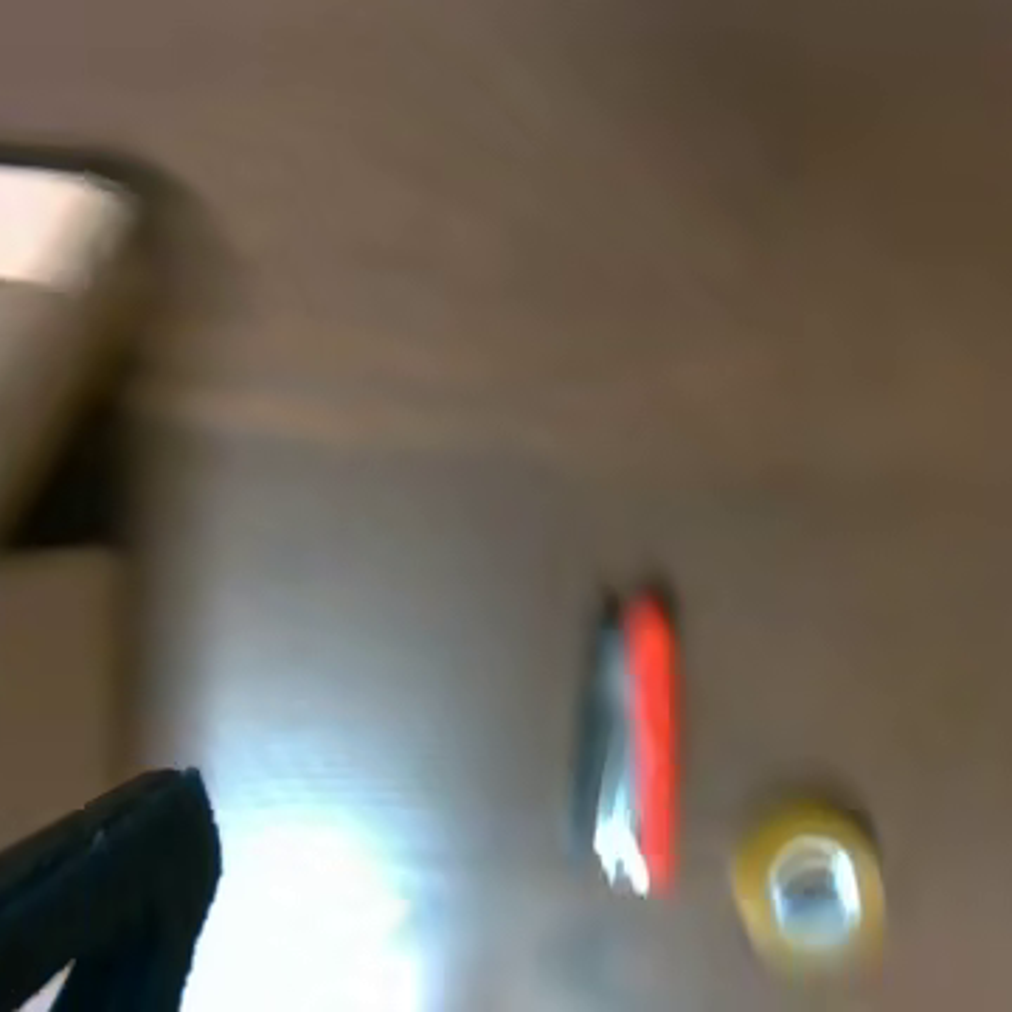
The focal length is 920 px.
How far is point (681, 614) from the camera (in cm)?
35.8
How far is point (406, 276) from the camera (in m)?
0.34
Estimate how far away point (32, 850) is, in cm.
7.1
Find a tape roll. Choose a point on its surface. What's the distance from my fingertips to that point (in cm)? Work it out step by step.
Where the fingertips would meet: pixel (613, 837), depth ≈ 9.5 cm
Tape roll: pixel (808, 886), depth ≈ 35.4 cm
Ahead = object depth − fingertip depth = 35.4 − 9.5 = 25.9 cm
Right of the fingertips ≈ 7.5 cm
Down from the fingertips ≈ 11.5 cm
Straight-line distance = √(ahead² + right² + down²) = √(25.9² + 7.5² + 11.5²) = 29.3 cm
